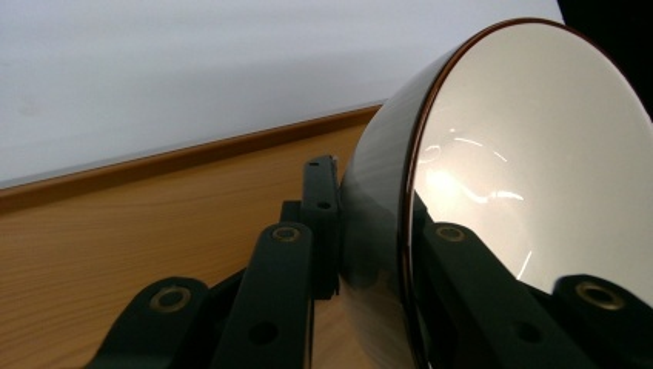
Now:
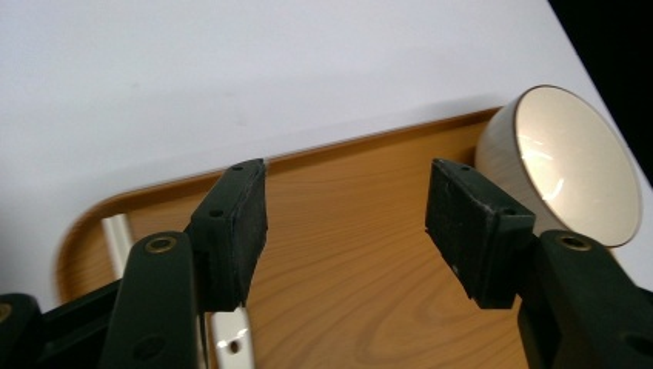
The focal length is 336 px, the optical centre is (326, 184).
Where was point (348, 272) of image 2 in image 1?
hidden
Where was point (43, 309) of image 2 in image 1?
out of view
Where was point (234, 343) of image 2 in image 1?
out of view
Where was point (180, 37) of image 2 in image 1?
out of view
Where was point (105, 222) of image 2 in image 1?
out of view
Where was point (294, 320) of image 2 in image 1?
out of view
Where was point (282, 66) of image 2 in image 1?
[117, 20]
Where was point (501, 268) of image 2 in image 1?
on the gripper
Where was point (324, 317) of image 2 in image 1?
out of view
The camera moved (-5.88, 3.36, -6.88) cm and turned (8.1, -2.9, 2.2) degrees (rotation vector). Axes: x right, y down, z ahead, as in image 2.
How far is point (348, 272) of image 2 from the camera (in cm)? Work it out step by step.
Match in image 1: hidden, so can't triangulate
Depth by eye ≈ 20.4 cm
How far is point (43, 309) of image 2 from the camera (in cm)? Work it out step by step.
Match in image 1: out of view, so can't triangulate
Depth by eye ≈ 14.9 cm
